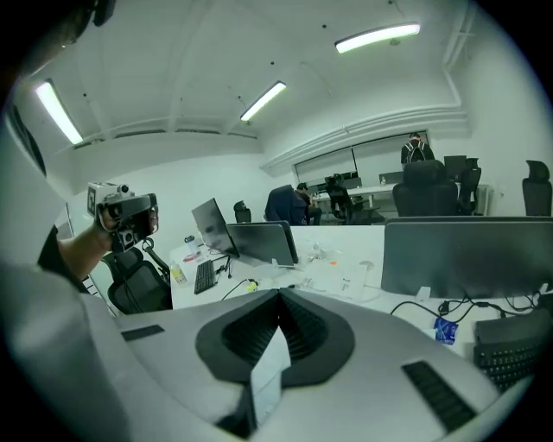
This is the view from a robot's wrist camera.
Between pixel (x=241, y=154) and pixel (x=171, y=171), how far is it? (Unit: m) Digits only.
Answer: 2.04
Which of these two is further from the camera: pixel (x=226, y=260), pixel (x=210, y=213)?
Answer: pixel (x=226, y=260)
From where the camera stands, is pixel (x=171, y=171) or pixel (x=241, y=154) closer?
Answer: pixel (x=171, y=171)
